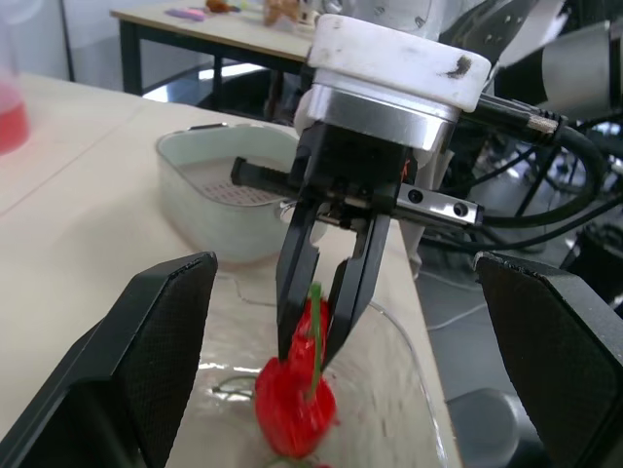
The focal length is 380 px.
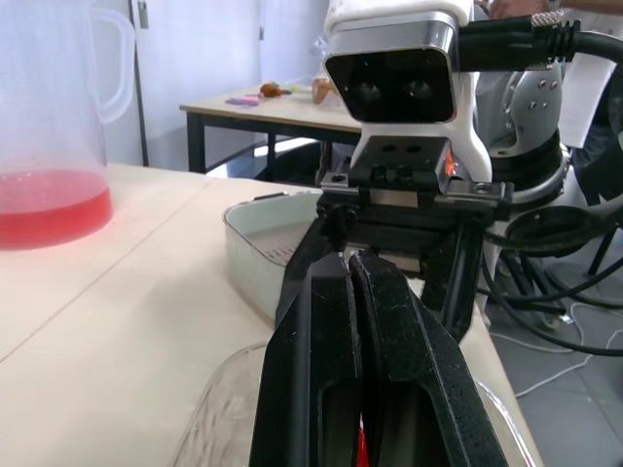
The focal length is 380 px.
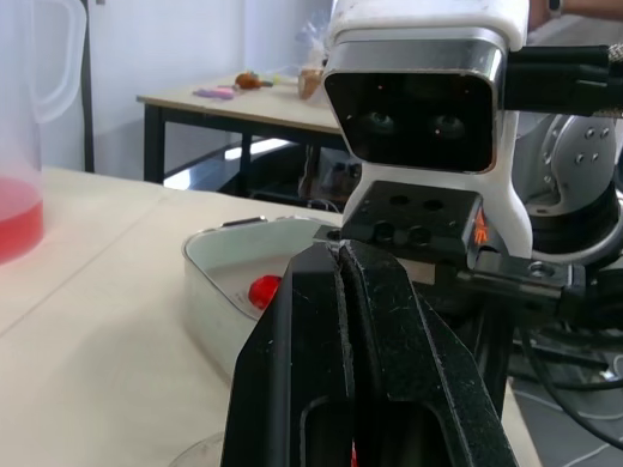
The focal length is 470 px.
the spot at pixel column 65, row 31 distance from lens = 46.8 centimeters
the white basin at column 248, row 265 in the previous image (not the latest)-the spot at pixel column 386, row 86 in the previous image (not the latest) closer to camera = the spot at pixel column 386, row 86 in the previous image (not the latest)
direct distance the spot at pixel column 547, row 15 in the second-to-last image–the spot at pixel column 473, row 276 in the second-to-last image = 8.1 centimeters
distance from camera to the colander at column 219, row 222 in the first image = 31.6 centimeters
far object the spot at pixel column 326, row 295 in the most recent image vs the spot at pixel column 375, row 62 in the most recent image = the spot at pixel column 375, row 62 in the most recent image
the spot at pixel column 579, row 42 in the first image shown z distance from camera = 27.0 centimeters
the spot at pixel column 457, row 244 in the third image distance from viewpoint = 12.2 centimeters
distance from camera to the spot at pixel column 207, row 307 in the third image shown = 33.7 centimeters
